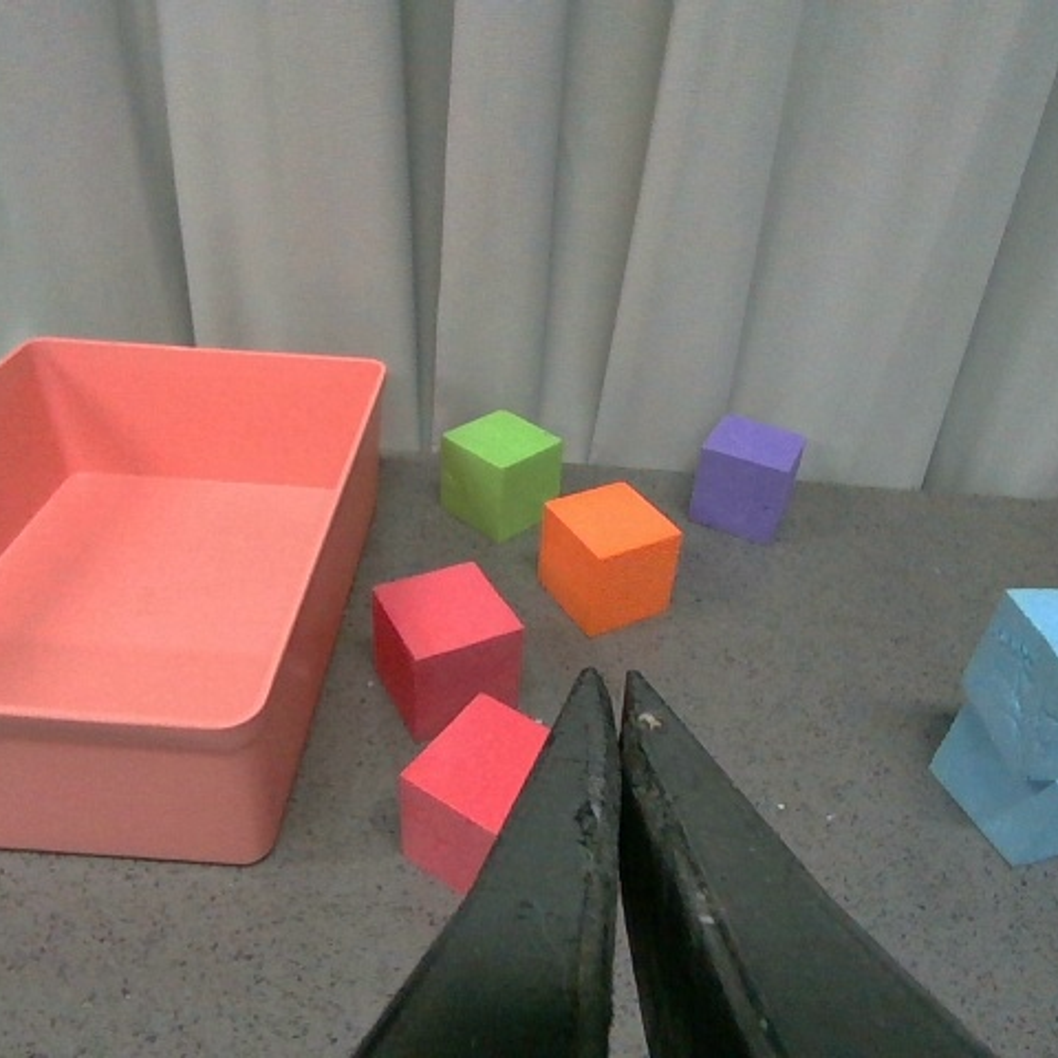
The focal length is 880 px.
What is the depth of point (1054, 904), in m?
0.396
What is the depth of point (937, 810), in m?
0.437
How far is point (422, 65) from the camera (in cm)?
56.0
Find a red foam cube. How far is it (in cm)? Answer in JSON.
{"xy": [461, 783], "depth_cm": 35.7}
